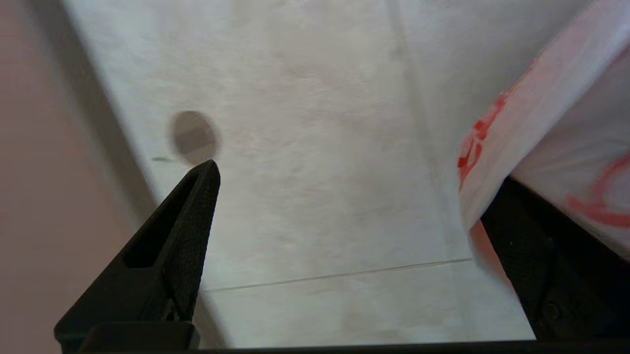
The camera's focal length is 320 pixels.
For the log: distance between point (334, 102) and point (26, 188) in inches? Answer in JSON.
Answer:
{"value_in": 11.0}
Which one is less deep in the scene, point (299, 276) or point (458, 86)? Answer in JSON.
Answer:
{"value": "point (458, 86)"}
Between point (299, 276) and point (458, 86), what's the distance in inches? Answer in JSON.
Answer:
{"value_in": 10.1}
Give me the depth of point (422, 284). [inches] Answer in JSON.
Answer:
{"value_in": 12.7}
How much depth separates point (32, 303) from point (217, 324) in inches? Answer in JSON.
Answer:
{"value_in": 6.5}
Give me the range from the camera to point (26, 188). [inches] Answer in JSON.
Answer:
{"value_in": 10.9}
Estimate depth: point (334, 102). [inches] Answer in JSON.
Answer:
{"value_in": 12.1}
